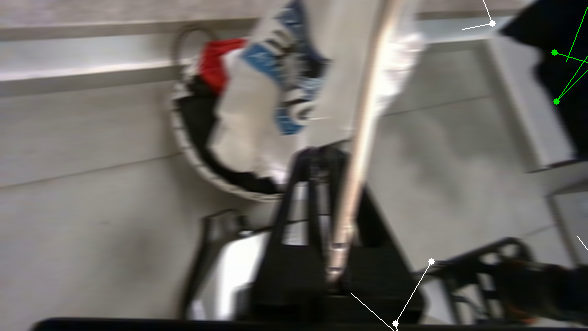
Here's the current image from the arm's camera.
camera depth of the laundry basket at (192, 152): 578 mm.
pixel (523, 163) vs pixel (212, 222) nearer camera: Pixel (212, 222).
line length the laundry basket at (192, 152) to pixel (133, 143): 402 mm.
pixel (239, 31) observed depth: 788 mm.
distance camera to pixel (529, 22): 567 mm.
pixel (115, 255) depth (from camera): 789 mm.
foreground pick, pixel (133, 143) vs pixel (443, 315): Pixel (443, 315).
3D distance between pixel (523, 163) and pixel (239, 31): 1314 mm.
